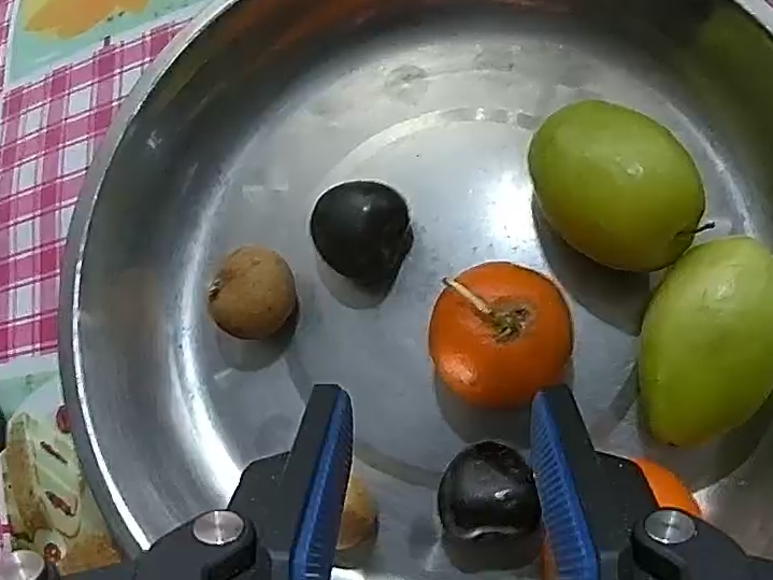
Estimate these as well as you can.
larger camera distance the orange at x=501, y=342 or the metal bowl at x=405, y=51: the metal bowl
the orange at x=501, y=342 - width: 35 millimeters
